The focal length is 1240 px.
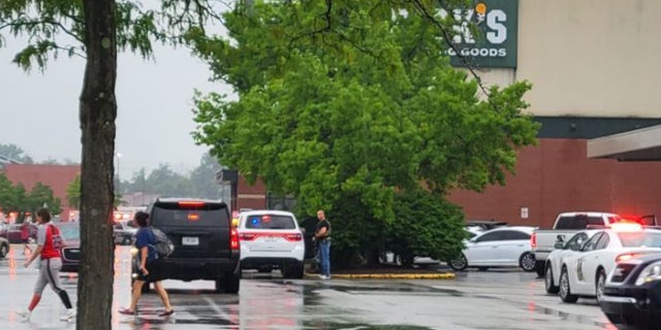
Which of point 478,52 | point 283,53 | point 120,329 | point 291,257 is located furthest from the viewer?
point 478,52

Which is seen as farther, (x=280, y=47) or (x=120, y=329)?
(x=120, y=329)

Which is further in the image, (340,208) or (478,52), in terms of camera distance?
(478,52)

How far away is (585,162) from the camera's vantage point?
58719 millimetres

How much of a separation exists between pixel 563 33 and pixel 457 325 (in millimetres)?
49513

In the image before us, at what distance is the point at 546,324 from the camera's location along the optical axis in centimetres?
1822

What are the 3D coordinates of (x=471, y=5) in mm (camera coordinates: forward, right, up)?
(10141, 1150, 1302)

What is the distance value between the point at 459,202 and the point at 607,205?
6930mm

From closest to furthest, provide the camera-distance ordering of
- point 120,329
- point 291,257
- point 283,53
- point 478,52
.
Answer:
point 283,53, point 120,329, point 291,257, point 478,52

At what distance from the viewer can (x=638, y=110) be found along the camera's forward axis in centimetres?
6544

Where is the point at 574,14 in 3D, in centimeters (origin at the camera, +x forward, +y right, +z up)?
(6500, 1278, 786)

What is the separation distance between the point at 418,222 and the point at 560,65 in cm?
3103

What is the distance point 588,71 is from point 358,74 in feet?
102

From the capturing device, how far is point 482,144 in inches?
1435

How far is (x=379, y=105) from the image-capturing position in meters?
34.5

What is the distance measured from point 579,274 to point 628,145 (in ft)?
56.9

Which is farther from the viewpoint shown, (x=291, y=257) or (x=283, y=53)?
(x=291, y=257)

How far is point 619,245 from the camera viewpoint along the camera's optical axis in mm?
22406

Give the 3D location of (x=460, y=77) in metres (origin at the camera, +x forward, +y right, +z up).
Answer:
(36.41, 3.80, 2.56)

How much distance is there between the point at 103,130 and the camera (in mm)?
8453

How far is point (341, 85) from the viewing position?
35562 millimetres

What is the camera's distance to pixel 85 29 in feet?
28.3

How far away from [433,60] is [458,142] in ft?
12.1
